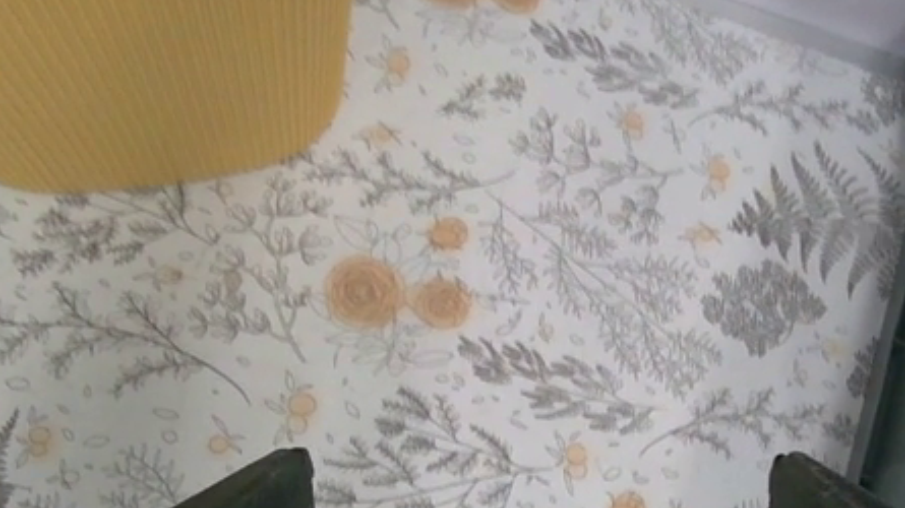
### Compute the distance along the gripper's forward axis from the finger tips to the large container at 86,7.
The large container at 86,7: 20.1 cm.

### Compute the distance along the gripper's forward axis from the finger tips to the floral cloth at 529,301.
The floral cloth at 529,301: 24.2 cm.

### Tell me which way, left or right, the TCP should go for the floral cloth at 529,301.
My answer: left.

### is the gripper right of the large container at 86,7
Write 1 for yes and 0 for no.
1

